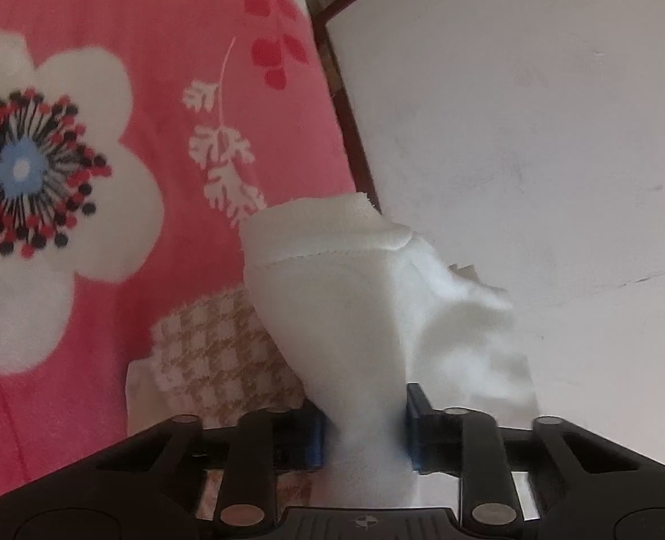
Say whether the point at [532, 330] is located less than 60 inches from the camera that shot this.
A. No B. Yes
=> B
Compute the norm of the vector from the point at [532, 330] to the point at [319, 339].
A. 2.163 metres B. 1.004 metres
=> B
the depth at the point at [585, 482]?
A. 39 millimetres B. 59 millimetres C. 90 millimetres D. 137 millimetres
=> B
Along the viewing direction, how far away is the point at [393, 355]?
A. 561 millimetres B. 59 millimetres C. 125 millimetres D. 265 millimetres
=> C
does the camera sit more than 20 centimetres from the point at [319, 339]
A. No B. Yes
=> A
